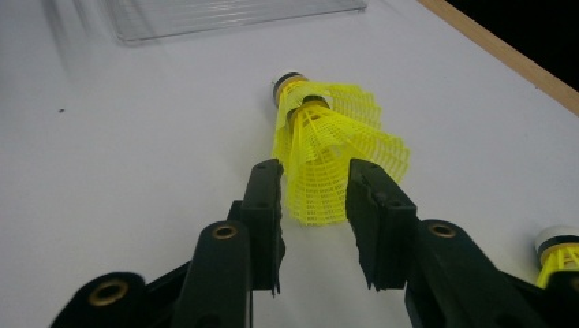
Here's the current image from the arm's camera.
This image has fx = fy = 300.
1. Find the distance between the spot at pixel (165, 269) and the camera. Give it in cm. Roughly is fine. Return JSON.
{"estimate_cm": 14}
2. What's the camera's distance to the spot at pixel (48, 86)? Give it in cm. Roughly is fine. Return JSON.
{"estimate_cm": 19}
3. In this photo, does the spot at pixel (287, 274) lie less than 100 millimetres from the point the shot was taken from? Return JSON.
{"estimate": false}
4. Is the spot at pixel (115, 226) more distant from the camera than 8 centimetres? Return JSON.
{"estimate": true}
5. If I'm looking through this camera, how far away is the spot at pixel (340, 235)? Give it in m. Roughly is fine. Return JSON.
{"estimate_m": 0.16}
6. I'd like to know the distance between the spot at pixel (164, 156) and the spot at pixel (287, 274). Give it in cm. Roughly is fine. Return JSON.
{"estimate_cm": 10}
